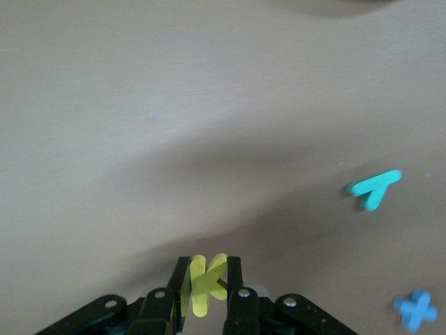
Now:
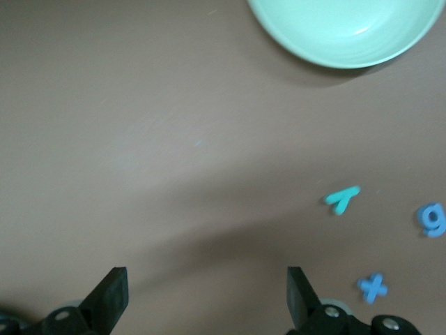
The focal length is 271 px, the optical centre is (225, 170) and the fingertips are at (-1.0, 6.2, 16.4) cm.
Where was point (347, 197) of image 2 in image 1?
[382, 186]
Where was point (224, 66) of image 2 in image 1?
out of view
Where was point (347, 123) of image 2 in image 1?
[384, 74]
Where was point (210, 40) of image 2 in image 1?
out of view
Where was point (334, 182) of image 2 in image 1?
[364, 163]
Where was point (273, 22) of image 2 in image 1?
out of view
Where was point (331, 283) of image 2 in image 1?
[357, 304]
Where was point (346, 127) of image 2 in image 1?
[383, 80]
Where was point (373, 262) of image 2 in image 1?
[418, 277]
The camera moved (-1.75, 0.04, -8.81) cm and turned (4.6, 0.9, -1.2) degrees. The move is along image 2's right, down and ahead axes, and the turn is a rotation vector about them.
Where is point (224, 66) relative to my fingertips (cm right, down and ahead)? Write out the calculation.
Match in image 1: out of view, so can't triangulate
Depth ≈ 27.2 cm
Right of the camera = (x - centre x) * depth / focal length = (224 - 225) * 27.2 / 271 = -0.1 cm
Down from the camera = (y - centre y) * depth / focal length = (66 - 170) * 27.2 / 271 = -10.4 cm
From the fingertips = (right, down, depth) - fingertips = (-0.1, -10.4, 27.2) - (-1.0, 6.2, 16.4) = (0.9, -16.6, 10.8) cm
Is that point where the fingertips would close? no
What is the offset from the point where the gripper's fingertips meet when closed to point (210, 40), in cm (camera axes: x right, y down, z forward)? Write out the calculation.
Match in image 1: out of view, so can't triangulate
Depth ≈ 27.0 cm
Right of the camera = (x - centre x) * depth / focal length = (210 - 225) * 27.0 / 271 = -1.5 cm
Down from the camera = (y - centre y) * depth / focal length = (40 - 170) * 27.0 / 271 = -13.0 cm
From the fingertips = (right, down, depth) - fingertips = (-1.5, -13.0, 27.0) - (-1.0, 6.2, 16.4) = (-0.5, -19.2, 10.6) cm
Is that point where the fingertips would close? no
